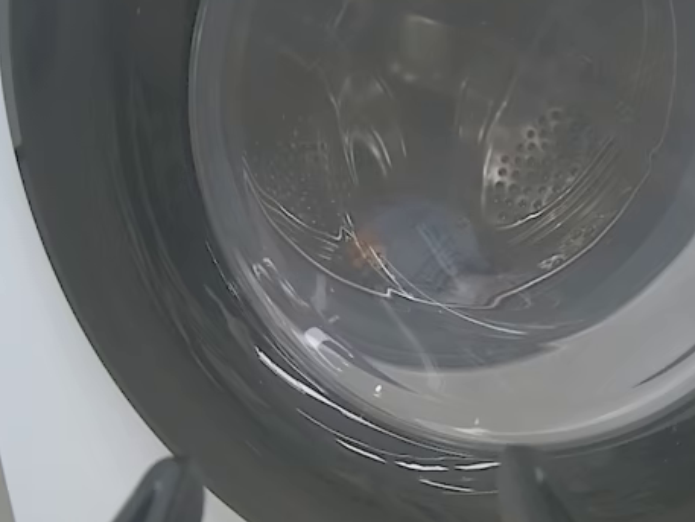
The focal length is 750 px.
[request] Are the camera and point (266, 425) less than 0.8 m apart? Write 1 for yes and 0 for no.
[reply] 1
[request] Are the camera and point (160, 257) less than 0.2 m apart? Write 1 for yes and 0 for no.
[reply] 0
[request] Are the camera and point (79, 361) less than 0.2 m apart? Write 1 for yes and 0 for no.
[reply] 0
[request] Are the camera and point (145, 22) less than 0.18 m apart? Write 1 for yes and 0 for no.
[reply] 0
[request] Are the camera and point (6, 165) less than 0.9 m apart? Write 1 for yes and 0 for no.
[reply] 1
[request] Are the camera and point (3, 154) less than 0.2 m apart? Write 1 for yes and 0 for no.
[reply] 0
